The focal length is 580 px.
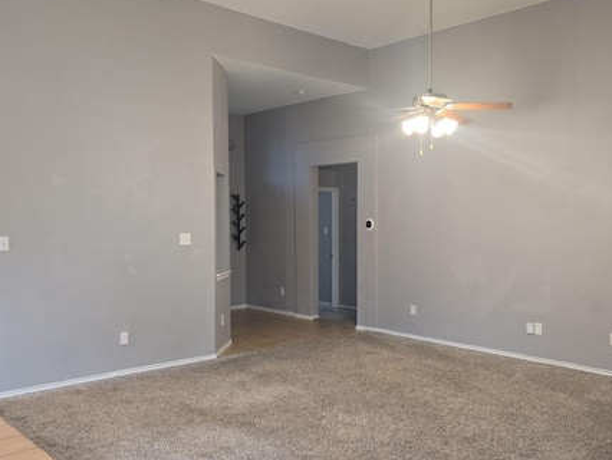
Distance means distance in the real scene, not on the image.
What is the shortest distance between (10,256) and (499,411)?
13.1 ft

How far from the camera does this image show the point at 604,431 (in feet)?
12.5

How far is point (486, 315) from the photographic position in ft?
20.0

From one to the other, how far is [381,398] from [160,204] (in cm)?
269

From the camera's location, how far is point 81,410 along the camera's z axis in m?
4.38

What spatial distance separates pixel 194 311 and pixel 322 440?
2423 mm

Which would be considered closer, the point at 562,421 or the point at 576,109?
the point at 562,421

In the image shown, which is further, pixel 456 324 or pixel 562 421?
pixel 456 324

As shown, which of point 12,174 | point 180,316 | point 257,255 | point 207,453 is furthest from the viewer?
point 257,255

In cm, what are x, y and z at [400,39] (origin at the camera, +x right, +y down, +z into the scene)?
(111, -224, 685)

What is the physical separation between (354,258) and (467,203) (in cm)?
316

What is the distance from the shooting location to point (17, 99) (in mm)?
4754

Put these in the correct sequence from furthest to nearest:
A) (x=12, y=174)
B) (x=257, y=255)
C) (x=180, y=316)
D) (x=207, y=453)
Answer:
(x=257, y=255)
(x=180, y=316)
(x=12, y=174)
(x=207, y=453)

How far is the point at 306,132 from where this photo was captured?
809 centimetres

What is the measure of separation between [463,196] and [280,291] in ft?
11.4

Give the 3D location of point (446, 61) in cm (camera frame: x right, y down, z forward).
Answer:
(156, -187, 642)

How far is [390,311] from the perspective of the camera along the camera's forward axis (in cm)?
712

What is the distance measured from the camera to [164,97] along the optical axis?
217 inches

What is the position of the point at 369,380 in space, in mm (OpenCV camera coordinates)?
(572, 1340, 5126)

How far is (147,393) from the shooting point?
4800mm

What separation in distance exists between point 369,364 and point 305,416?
160cm

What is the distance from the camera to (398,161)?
6938mm
